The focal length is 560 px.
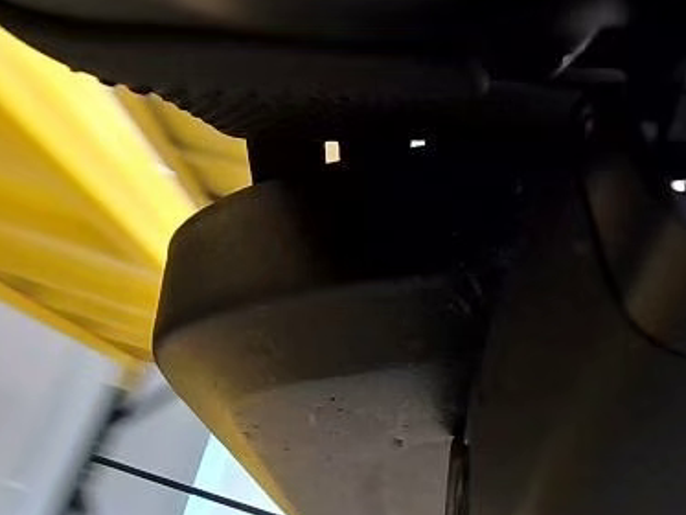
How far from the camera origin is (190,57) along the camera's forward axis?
6.4 centimetres

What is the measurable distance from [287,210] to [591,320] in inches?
2.03

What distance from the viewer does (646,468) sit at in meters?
0.069

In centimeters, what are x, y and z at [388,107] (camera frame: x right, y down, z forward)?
(0.6, -2.0, 7.3)

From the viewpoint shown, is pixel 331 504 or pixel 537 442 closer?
pixel 537 442

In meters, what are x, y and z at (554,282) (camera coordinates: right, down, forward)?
(0.026, 0.003, 0.066)

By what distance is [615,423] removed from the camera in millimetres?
66

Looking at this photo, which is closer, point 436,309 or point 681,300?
point 681,300

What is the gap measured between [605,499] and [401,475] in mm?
47

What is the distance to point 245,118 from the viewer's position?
0.079 metres

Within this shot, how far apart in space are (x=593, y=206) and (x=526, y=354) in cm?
2.3

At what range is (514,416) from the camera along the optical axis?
0.078 meters

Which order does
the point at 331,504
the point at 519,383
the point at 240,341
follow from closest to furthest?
the point at 519,383, the point at 240,341, the point at 331,504

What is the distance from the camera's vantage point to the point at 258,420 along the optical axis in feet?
0.349

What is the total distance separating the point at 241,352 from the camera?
9.7cm

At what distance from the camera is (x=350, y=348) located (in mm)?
95

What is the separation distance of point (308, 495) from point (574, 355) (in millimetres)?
81

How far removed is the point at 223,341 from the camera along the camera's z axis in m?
0.096

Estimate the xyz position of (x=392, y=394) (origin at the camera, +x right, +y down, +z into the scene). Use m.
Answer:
(0.009, 0.025, 0.099)

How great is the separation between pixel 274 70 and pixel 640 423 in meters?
0.060

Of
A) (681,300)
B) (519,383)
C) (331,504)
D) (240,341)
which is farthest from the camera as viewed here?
(331,504)

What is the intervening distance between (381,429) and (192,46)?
73 millimetres

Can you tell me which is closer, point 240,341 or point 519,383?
point 519,383
